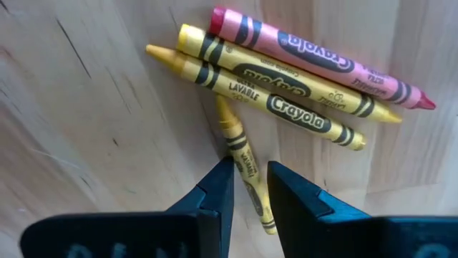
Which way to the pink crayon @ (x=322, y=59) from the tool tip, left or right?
Right
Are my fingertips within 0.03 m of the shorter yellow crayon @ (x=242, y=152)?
Yes
